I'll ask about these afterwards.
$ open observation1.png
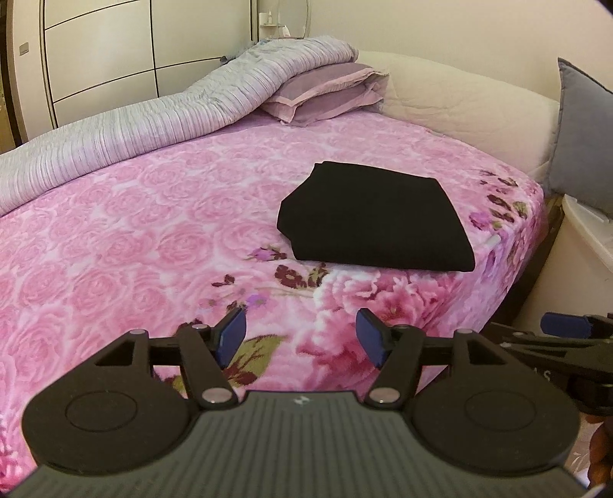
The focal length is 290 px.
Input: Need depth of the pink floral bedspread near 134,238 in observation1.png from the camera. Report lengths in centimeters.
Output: 42.9cm
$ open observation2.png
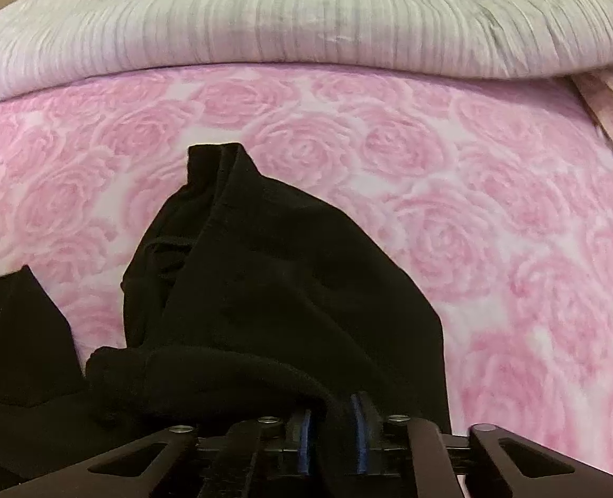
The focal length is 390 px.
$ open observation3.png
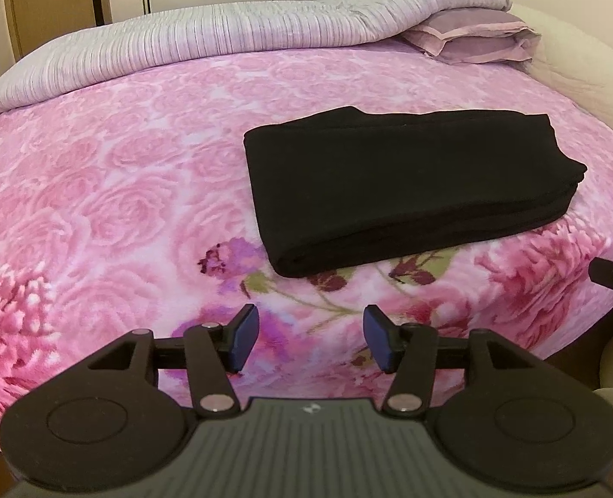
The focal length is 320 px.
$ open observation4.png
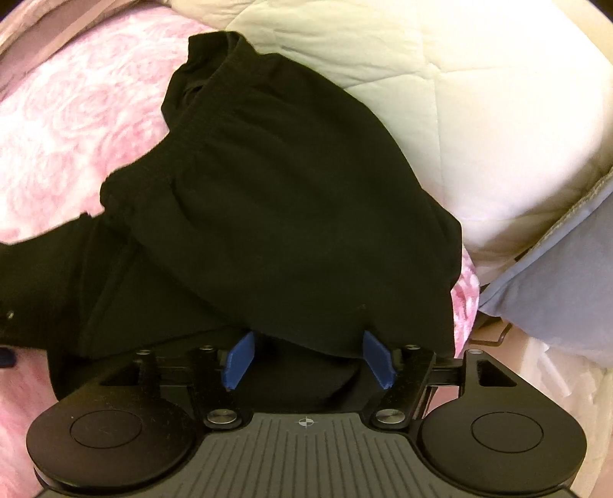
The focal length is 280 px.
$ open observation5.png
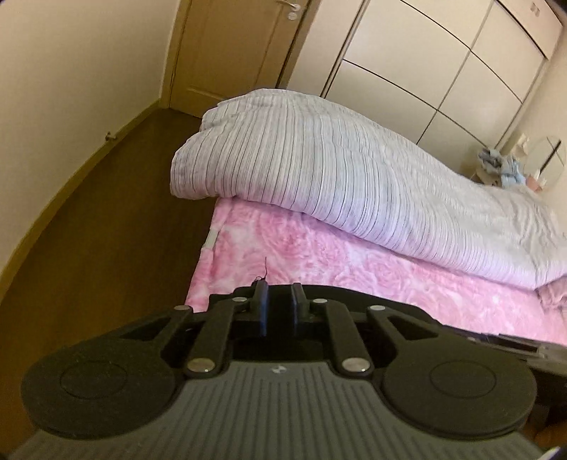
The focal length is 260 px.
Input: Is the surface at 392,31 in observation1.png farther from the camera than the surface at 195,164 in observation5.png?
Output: Yes
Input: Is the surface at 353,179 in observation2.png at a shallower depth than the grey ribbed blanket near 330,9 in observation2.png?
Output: Yes
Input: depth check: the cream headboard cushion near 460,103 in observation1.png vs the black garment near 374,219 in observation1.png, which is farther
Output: The cream headboard cushion
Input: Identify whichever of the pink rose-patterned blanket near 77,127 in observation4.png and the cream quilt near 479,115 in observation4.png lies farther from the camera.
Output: The pink rose-patterned blanket
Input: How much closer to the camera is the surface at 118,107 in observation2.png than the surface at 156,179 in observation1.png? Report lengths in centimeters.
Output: 14.4cm
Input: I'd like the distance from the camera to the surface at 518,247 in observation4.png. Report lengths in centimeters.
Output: 23.9cm
